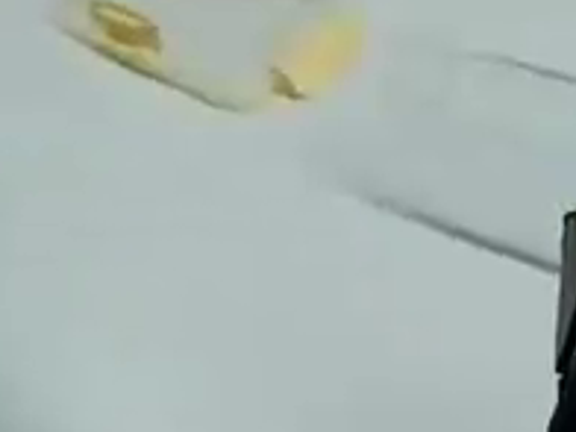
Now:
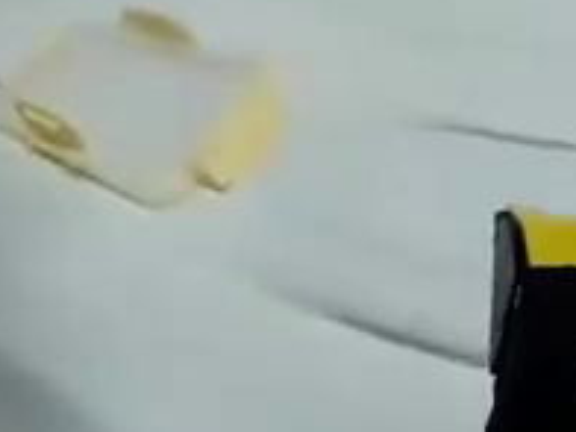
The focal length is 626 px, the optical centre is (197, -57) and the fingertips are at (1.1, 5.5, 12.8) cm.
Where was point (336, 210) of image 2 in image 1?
[412, 125]
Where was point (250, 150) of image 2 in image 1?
[327, 66]
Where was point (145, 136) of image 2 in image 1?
[221, 44]
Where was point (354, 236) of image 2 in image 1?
[430, 150]
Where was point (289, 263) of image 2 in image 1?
[365, 168]
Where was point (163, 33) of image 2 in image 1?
out of view
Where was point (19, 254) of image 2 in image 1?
[84, 139]
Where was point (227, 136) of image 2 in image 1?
[304, 53]
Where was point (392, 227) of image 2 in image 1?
[466, 146]
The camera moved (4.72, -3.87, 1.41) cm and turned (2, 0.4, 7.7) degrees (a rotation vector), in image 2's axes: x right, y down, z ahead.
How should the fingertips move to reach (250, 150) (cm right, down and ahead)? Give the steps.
Same point in image 1: (327, 66)
Lens distortion: small
Corrected for the turn = (327, 66) rotated by (-2, -0.4, -7.7) degrees = (340, 70)
Parallax in x = 340 - 250 = 90 px
Pixels from centre = 340 - 197 = 143 px
Depth = (focal length * move right - pixels from centre * move ahead) / parallax = (626 * 4.72 - 143 * 1.41) / 90 = (2954.72 - 201.63) / 90 = 2753.09 / 90 = 30.6 cm
Right of the camera ≈ 2.7 cm
Down from the camera ≈ 10.6 cm
Offset = (right, down, depth) - fingertips = (2.7, 10.6, 30.6) - (1.1, 5.5, 12.8) = (1.6, 5.1, 17.8) cm
Between the fingers? no
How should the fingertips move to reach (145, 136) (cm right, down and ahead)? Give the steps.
Same point in image 1: (221, 44)
Lens distortion: small
Corrected for the turn = (221, 44) rotated by (-2, -0.4, -7.7) degrees = (232, 63)
Parallax in x = 232 - 145 = 87 px
Pixels from centre = 232 - 197 = 35 px
Depth = (focal length * move right - pixels from centre * move ahead) / parallax = (626 * 4.72 - 35 * 1.41) / 87 = (2954.72 - 49.35) / 87 = 2905.37 / 87 = 33.4 cm
Right of the camera ≈ -2.9 cm
Down from the camera ≈ 10.7 cm
Offset = (right, down, depth) - fingertips = (-2.9, 10.7, 33.4) - (1.1, 5.5, 12.8) = (-4.0, 5.2, 20.6) cm
Between the fingers? no
